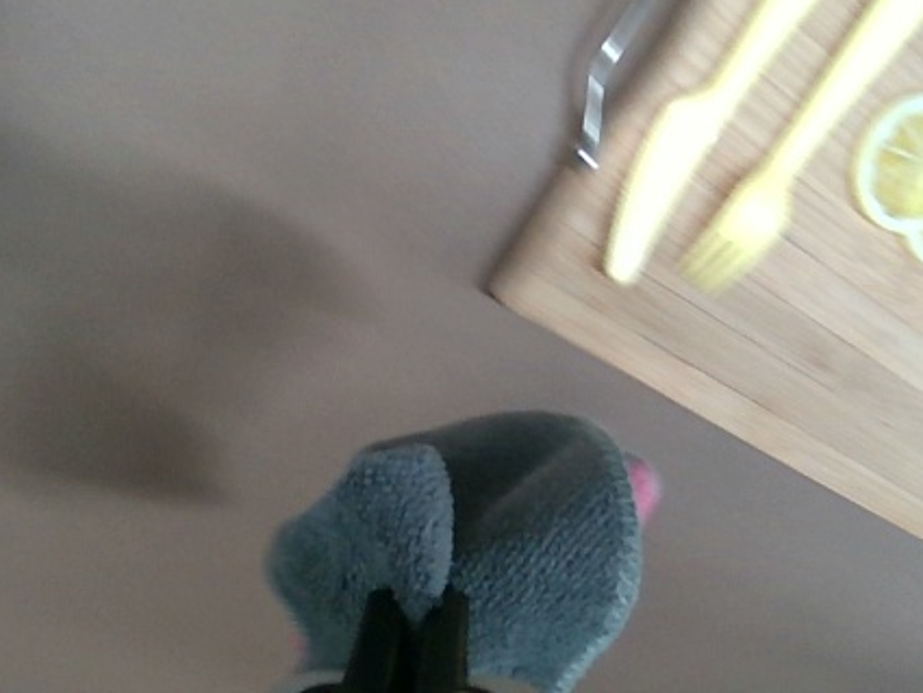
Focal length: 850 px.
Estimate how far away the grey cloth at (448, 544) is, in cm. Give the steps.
Real size ≈ 6.6 cm
Endpoints: (307, 511), (637, 589)
Apparent size = √((637 − 307)² + (589 − 511)²) = 339 px
Depth = focal length × real size ÷ apparent size = 850 × 6.6 ÷ 339 = 16.5 cm
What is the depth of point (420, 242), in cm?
33.3
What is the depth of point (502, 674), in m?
0.162
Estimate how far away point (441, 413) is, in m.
0.363
